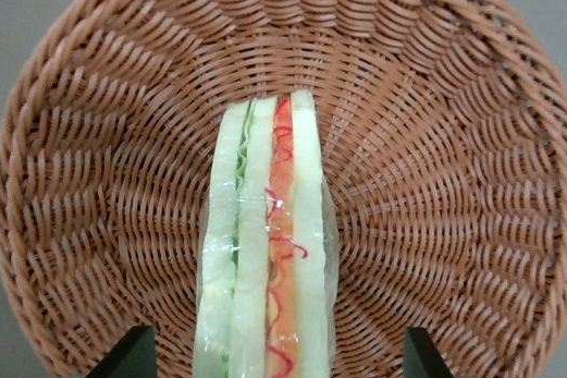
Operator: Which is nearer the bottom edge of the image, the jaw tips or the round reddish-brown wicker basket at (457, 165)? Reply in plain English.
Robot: The jaw tips are nearer the bottom of the image than the round reddish-brown wicker basket at (457, 165).
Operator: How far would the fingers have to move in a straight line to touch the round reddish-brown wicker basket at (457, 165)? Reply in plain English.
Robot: 14.1 centimetres.
